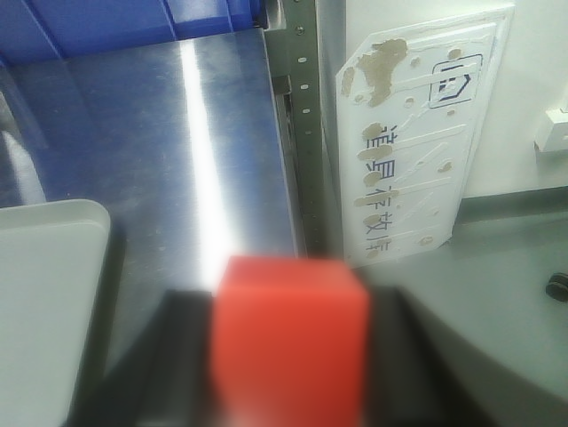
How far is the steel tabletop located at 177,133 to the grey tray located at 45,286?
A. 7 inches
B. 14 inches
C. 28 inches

A

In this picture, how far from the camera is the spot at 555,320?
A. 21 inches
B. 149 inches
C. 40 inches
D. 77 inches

C

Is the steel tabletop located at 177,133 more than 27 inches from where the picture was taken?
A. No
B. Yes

A

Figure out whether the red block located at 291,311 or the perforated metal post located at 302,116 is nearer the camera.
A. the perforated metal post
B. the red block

B

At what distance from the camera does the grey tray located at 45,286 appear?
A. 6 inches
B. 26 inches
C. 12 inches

C

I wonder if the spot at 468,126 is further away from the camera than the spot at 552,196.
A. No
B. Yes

A

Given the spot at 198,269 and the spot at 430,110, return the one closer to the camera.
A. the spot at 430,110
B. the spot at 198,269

B

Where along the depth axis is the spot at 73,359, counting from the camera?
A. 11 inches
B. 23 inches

A

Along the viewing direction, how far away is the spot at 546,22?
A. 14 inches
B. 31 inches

B

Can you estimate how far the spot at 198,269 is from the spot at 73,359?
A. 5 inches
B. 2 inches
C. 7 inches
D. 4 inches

D

